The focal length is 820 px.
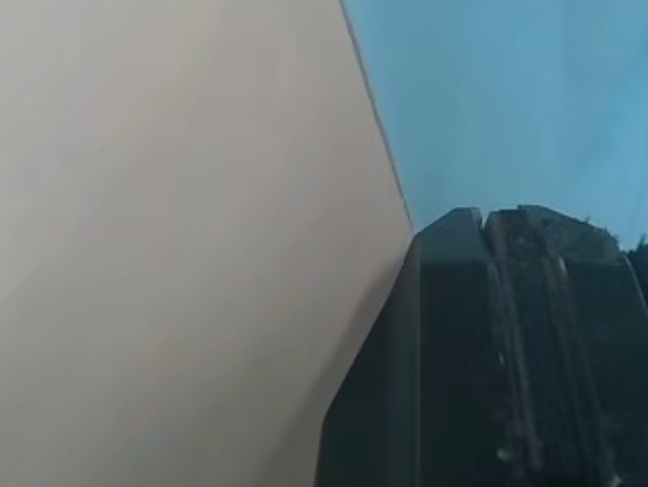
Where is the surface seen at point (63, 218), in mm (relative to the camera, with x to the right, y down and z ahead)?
(-29, -3, 96)

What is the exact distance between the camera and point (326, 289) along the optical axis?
95 mm

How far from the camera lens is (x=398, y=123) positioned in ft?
0.335

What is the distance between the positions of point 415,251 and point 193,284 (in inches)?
1.16

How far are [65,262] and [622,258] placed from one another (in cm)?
6.0

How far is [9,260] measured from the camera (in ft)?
0.310

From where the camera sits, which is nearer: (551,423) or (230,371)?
(551,423)

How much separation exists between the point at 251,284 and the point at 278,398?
0.043 ft

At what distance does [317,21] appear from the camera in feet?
0.353

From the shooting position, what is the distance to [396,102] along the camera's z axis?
10.3cm

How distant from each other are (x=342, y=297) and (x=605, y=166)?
0.036 meters

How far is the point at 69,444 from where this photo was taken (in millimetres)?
88

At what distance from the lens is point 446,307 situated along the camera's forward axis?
0.215 feet

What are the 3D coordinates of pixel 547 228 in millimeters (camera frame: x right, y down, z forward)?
(22, -1, 77)

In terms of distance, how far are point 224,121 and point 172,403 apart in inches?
1.32

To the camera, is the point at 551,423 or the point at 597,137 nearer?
the point at 551,423

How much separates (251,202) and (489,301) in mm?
40

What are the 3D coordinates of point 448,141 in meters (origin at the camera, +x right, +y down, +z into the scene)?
(0.015, -0.013, 0.100)

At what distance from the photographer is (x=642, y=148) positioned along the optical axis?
0.100m

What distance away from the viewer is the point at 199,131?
3.96 inches
